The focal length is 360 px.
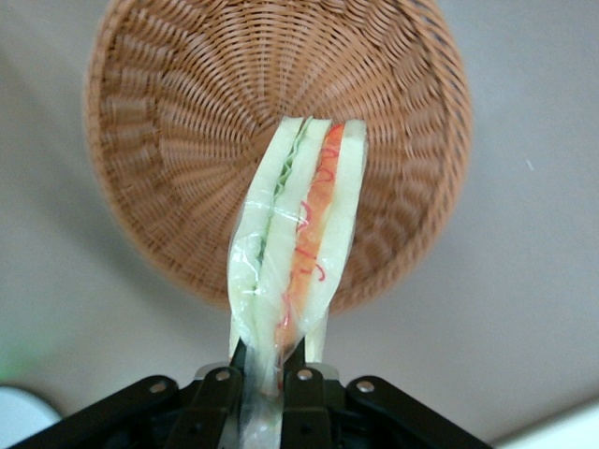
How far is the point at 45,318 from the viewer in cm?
43.5

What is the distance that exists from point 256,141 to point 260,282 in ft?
0.64

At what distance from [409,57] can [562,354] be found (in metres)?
0.31

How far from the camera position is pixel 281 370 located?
0.13 m

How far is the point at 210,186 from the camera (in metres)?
0.33

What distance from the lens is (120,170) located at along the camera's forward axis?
1.012 ft

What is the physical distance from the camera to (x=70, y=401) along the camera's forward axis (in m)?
0.48

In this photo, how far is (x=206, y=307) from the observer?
39.3 cm

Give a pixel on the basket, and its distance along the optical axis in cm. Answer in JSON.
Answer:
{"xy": [169, 140], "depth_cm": 32.3}

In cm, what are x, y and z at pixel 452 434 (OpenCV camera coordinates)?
(3.7, 5.1, 8.9)

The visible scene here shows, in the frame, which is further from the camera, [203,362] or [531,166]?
[203,362]

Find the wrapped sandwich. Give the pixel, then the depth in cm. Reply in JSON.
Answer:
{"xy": [298, 243], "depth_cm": 15.1}

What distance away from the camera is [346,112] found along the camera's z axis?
289 mm

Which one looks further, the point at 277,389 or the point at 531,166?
the point at 531,166

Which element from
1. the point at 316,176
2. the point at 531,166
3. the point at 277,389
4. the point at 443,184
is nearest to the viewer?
the point at 277,389

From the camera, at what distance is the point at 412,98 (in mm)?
271

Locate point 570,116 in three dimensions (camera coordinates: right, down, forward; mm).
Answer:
(207, -87, 278)

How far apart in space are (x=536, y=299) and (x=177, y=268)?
0.33 m

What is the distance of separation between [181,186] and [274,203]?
0.669ft
